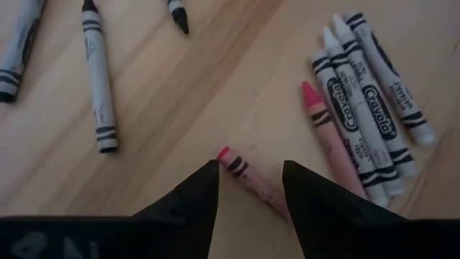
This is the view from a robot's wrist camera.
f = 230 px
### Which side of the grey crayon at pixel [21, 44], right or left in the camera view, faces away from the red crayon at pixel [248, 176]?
left

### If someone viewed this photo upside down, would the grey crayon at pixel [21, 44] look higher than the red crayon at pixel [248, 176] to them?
no

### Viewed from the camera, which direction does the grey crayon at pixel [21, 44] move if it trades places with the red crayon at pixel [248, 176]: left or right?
right

